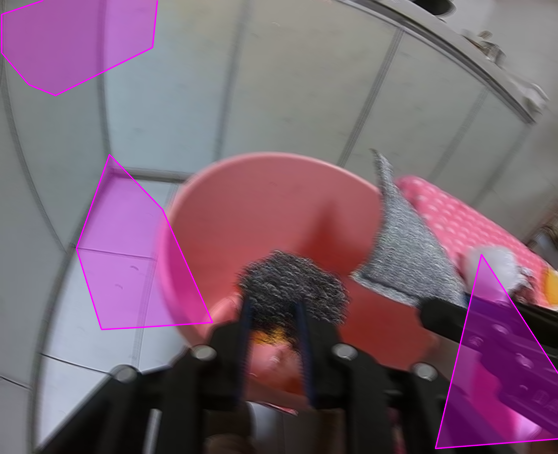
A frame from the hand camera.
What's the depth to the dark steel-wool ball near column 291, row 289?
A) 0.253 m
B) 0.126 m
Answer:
B) 0.126 m
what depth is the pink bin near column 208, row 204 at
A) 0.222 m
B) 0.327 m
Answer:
A) 0.222 m
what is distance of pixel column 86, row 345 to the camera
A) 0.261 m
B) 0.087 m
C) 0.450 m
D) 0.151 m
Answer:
C) 0.450 m
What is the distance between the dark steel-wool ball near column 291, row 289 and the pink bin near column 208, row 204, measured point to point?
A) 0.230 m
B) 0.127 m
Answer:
B) 0.127 m
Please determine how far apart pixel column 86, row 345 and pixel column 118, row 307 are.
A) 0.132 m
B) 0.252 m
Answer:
A) 0.132 m
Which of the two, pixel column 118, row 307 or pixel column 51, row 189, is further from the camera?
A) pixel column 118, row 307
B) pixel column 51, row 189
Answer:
A) pixel column 118, row 307
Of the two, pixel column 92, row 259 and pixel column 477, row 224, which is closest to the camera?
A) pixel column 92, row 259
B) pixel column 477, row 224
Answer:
B) pixel column 477, row 224
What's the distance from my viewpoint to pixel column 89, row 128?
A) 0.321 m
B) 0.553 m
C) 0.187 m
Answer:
B) 0.553 m
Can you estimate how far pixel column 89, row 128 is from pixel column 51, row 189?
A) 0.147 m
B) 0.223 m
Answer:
B) 0.223 m
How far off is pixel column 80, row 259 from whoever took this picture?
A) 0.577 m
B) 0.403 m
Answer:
A) 0.577 m
